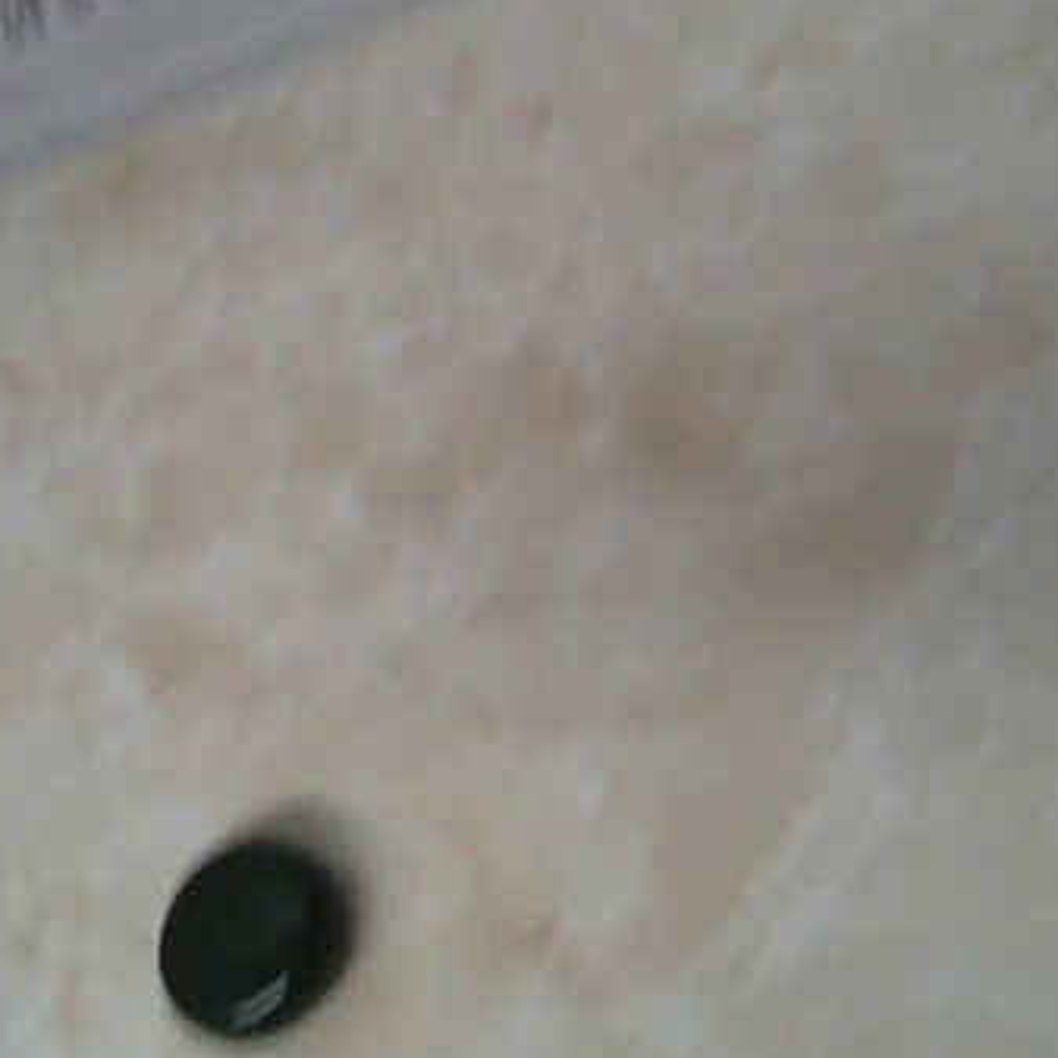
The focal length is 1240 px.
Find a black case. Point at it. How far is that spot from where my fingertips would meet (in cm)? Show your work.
Where the fingertips would meet: at (536, 947), depth ~ 9.3 cm
Black case: at (252, 933), depth ~ 29.2 cm
Forward = object depth - fingertip depth = 29.2 - 9.3 = 19.9 cm
Right of the fingertips ~ -6.6 cm
Down from the fingertips ~ 7.2 cm
Total distance = sqrt(forward**2 + right**2 + down**2) = sqrt(19.9**2 + (-6.6)**2 + 7.2**2) = 22.2 cm
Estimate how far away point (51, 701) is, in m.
0.379
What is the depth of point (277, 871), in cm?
29.8
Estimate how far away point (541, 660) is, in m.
0.315
